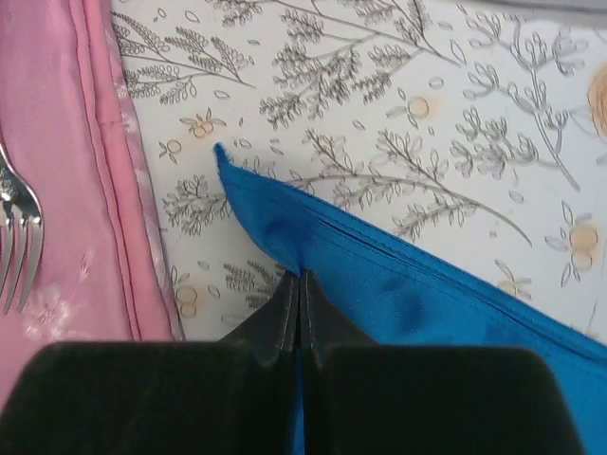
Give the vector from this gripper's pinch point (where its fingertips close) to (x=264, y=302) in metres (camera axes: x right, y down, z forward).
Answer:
(-0.016, 0.011, 0.011)

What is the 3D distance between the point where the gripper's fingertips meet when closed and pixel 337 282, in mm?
16

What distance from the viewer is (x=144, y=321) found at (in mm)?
150

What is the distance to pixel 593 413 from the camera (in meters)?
0.16

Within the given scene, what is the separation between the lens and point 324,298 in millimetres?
111

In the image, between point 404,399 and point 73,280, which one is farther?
point 73,280

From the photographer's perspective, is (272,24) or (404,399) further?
(272,24)

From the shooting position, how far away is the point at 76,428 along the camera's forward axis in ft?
0.10

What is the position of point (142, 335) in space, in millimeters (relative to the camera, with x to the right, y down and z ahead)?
(-65, 42, 149)

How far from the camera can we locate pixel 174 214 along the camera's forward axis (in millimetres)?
160

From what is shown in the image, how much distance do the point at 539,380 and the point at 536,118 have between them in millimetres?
169

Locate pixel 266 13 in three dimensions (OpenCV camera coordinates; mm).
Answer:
(-16, -96, 162)

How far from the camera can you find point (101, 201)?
0.15 m

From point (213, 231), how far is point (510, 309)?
13.4 centimetres

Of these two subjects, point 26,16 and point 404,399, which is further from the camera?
point 26,16

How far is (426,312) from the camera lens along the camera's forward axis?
15.9 cm

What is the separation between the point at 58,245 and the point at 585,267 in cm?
22.7

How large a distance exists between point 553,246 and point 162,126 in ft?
0.59

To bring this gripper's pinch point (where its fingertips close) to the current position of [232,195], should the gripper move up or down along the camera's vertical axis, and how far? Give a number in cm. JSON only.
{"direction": "up", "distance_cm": 3.4}

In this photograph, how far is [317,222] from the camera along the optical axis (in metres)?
0.15

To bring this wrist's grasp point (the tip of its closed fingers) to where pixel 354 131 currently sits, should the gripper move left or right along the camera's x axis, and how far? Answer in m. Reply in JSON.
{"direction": "right", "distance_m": 0.023}

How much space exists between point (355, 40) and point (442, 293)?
0.384 feet

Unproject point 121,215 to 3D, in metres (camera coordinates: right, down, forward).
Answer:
(-0.074, -0.007, 0.150)

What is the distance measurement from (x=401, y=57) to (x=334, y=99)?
1.40 inches

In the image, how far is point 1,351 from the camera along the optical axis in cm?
15.1
